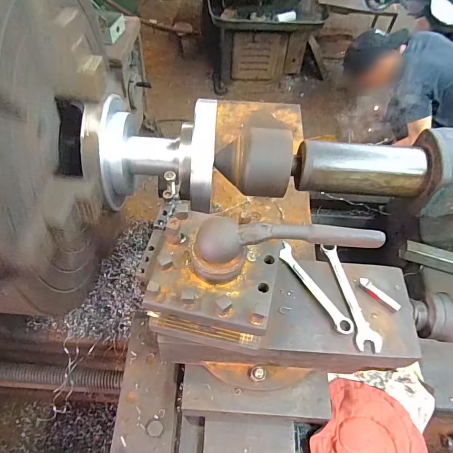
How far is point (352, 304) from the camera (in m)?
0.50
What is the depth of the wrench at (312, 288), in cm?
50.0
